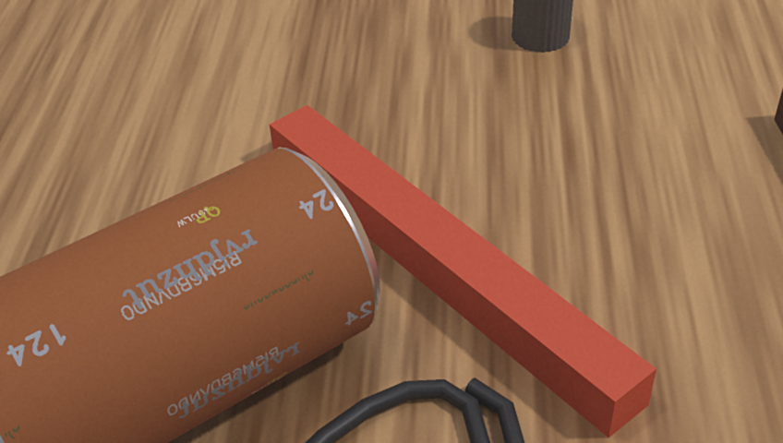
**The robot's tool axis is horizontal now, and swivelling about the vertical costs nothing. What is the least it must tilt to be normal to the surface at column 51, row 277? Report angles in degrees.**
82 deg.

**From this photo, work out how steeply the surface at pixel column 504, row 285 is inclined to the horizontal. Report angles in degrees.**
0 deg.

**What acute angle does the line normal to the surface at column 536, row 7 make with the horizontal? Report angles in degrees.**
0 deg.

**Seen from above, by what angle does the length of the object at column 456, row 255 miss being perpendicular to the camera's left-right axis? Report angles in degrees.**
38 deg.

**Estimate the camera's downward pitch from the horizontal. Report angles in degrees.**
44 deg.

